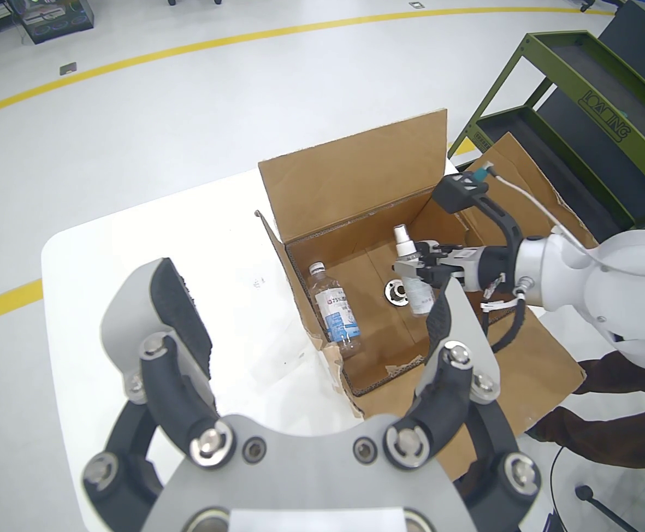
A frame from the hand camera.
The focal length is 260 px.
The spot at (568, 439) — depth?
Answer:
80.9cm
Using depth, how far is the spot at (282, 314) from the spot at (480, 173)?
Answer:
39.4cm
What depth would a depth sensor at the camera report for the spot at (480, 173)?
Answer:
29.2cm
Please report the distance between the lens and the spot at (341, 407).
Answer:
46.5cm
